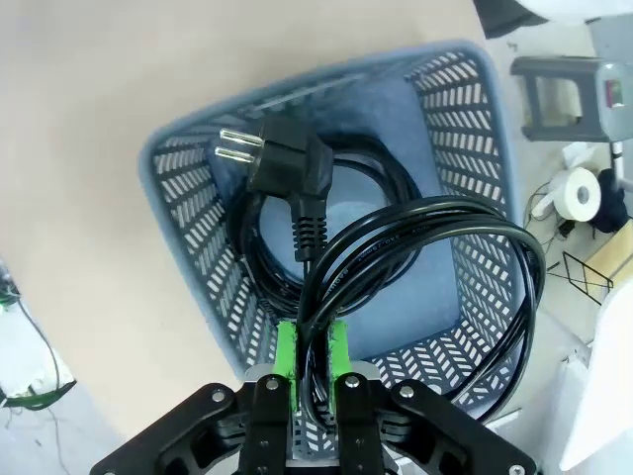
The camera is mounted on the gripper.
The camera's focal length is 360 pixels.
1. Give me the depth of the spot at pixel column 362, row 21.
275 millimetres.
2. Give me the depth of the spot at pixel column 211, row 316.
220 millimetres.
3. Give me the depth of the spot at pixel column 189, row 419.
92 millimetres.
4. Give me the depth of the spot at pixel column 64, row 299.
343 millimetres.
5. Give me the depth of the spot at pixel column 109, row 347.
369 millimetres.
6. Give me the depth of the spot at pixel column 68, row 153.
290 millimetres.
